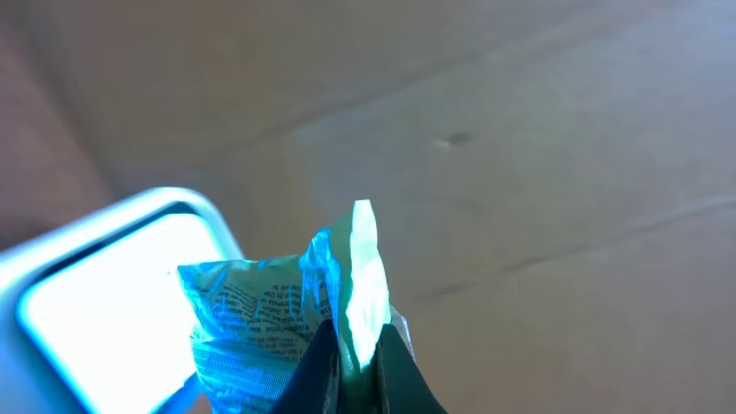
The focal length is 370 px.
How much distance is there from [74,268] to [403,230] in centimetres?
19.3

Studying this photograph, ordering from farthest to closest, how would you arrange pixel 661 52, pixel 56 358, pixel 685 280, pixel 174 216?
pixel 685 280, pixel 661 52, pixel 174 216, pixel 56 358

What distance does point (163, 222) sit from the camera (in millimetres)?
174

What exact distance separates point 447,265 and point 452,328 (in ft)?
0.18

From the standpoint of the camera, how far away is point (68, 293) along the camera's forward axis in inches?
5.27

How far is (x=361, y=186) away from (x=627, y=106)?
0.604ft

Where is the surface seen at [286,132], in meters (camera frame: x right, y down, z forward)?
(-0.054, -0.051, 0.261)

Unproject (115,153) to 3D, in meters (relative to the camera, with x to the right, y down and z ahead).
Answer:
(-0.178, -0.037, 0.264)

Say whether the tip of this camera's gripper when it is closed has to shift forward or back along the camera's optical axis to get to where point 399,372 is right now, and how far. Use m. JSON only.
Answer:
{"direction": "back", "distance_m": 0.029}

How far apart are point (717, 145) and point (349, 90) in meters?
0.25

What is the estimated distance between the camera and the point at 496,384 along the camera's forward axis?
0.30m

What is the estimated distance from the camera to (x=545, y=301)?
282 mm

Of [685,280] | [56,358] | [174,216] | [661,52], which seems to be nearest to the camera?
[56,358]

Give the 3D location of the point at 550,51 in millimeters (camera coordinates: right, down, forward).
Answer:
(119, -99, 237)

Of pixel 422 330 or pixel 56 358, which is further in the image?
pixel 422 330

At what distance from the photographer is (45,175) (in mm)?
218

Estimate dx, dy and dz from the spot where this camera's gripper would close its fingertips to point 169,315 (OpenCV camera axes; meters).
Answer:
(-0.087, 0.014, 0.071)

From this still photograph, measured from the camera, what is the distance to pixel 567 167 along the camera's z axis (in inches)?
10.07

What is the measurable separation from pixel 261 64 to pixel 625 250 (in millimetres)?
288

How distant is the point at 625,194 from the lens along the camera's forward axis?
0.846 feet

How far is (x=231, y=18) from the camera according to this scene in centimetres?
24.3

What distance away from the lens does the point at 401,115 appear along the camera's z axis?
0.25 meters

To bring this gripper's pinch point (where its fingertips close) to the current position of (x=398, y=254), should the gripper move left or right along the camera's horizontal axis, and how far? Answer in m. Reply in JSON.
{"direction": "right", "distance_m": 0.025}

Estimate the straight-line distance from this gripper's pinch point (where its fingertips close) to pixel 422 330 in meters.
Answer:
0.21

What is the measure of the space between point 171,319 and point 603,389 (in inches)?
12.79

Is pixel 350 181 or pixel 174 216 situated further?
pixel 350 181

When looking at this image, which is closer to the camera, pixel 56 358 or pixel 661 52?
pixel 56 358
